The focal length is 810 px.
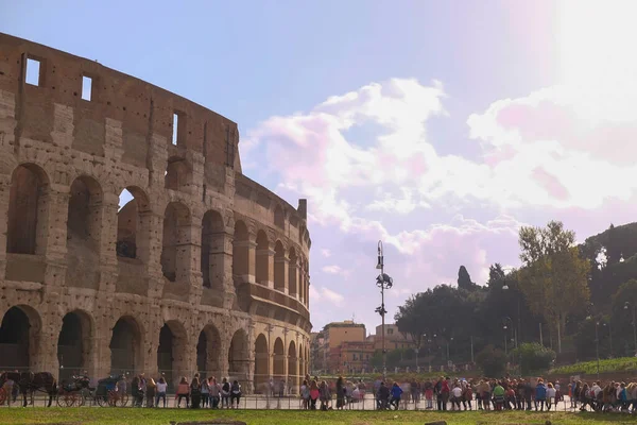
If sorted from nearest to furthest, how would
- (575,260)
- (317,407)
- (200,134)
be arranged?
(317,407)
(200,134)
(575,260)

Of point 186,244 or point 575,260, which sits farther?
point 575,260

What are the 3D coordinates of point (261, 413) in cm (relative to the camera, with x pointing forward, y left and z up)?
(2561, 180, -639)

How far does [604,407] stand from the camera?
28297 millimetres

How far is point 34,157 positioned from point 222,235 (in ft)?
35.3

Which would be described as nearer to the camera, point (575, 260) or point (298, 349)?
point (298, 349)

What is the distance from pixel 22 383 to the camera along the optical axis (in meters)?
25.1

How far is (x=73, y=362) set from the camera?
32438 mm

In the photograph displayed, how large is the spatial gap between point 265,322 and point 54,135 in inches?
634

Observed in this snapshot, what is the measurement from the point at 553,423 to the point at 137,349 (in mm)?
17474

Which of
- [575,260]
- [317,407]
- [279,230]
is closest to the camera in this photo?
[317,407]

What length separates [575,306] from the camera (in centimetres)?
7694

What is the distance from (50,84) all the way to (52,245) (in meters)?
6.21

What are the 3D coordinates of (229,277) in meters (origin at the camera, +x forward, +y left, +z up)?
(38.69, 4.25, -3.13)

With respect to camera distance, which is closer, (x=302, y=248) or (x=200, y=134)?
(x=200, y=134)

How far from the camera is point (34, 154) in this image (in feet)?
99.1

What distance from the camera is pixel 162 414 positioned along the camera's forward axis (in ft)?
75.0

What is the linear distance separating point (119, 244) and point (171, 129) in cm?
632

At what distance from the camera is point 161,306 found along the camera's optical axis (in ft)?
112

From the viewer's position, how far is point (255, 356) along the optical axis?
140ft

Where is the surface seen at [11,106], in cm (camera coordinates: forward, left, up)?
(2981, 1136, 390)

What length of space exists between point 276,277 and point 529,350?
30383 millimetres

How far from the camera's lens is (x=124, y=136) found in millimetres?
33625
